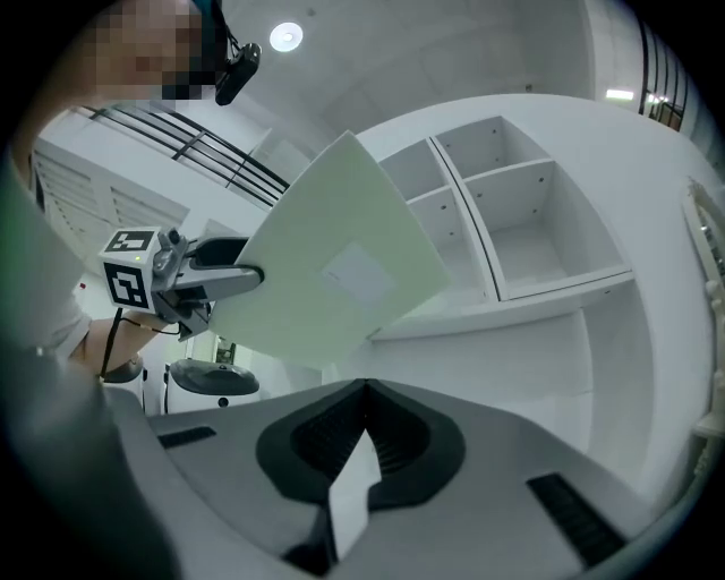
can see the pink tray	no
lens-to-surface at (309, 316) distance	0.23 metres
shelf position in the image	(499, 215)
